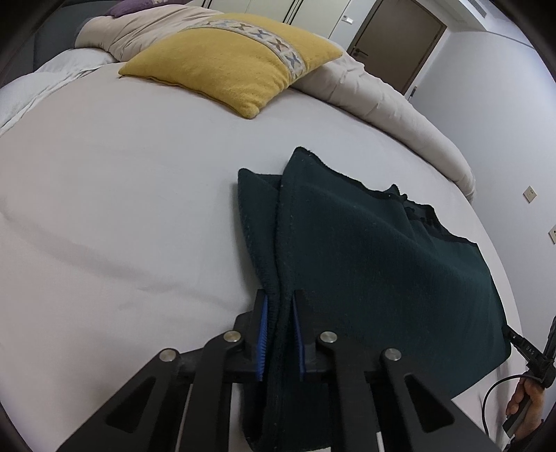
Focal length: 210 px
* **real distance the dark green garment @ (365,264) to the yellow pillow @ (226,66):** 366 millimetres
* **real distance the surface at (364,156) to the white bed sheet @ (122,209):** 378 millimetres
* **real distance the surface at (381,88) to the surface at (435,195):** 375 millimetres
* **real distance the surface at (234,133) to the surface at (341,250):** 199 millimetres
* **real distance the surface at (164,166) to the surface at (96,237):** 93 millimetres
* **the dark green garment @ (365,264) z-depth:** 147 millimetres
